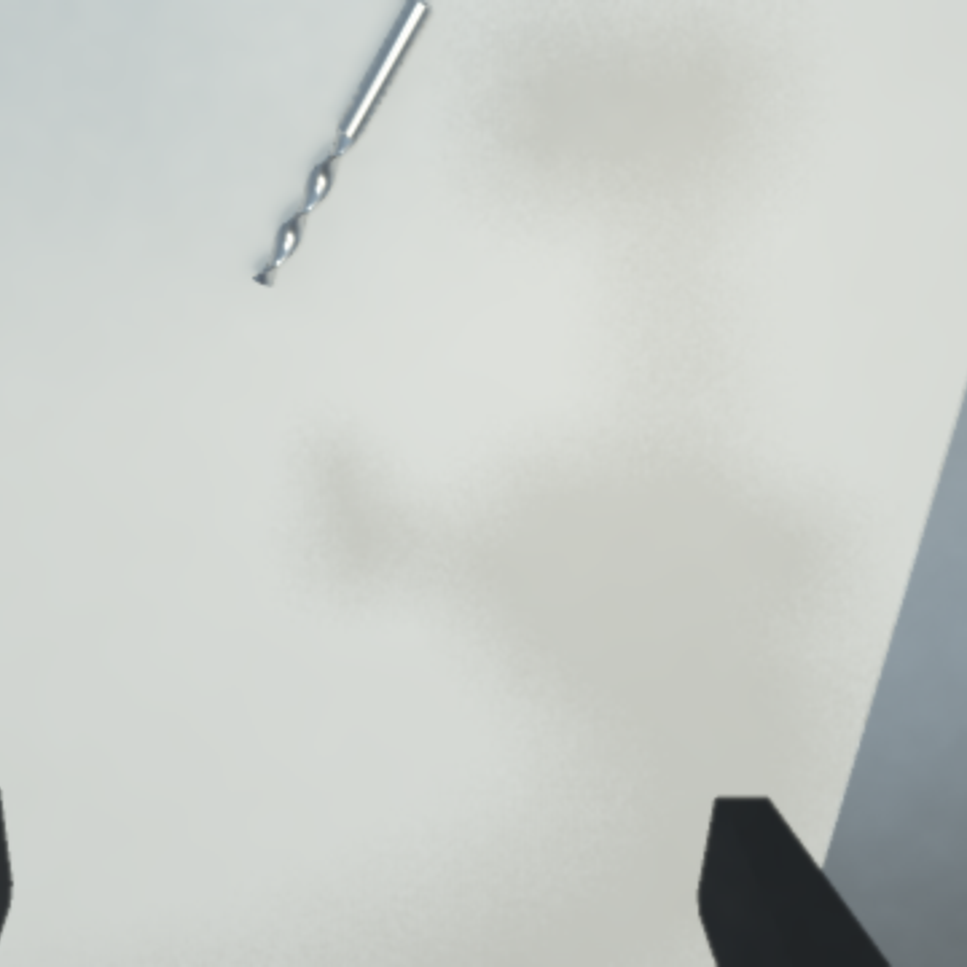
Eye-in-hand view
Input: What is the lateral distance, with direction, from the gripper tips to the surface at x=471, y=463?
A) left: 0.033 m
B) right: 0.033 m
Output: B)
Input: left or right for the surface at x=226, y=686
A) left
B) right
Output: A)
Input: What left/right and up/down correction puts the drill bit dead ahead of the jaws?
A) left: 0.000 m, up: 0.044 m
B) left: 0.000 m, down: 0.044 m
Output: A)
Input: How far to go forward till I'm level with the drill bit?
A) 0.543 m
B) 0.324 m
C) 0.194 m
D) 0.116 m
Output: C)
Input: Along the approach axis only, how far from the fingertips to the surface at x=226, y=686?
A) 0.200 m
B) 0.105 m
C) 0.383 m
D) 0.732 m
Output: A)
